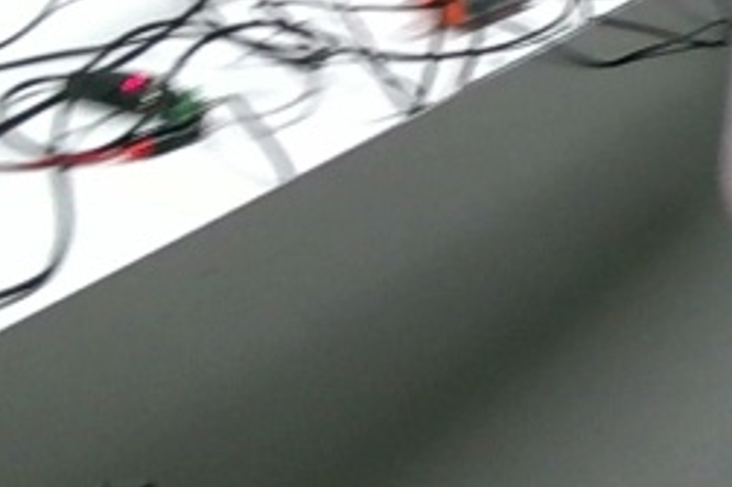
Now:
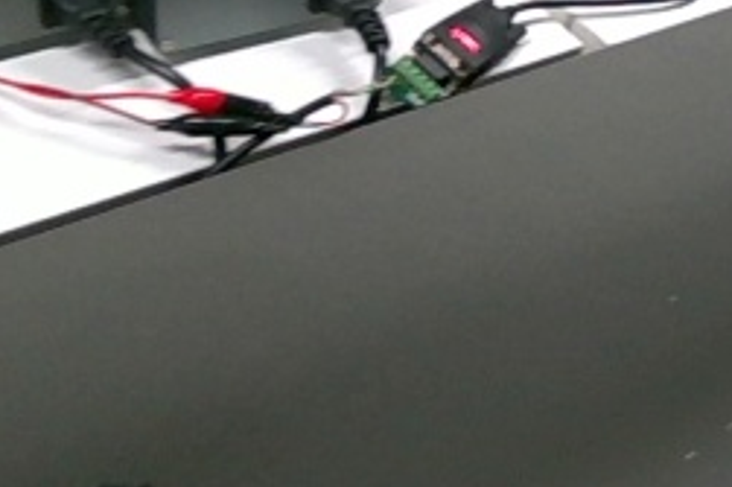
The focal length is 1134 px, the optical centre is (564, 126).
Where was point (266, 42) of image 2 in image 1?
out of view
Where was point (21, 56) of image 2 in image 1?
out of view
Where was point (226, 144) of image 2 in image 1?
out of view
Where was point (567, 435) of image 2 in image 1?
out of view
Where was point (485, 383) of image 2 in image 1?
out of view
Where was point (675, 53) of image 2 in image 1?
out of view
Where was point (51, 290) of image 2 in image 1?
out of view
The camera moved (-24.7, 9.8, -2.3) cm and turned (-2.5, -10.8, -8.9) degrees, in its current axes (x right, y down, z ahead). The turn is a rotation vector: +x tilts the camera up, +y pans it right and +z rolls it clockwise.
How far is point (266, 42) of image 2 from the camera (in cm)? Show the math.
Match in image 1: out of view, so can't triangulate
Depth by eye ~ 55.4 cm
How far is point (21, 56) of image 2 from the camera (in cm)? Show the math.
Match in image 1: out of view, so can't triangulate
Depth by eye ~ 51.3 cm
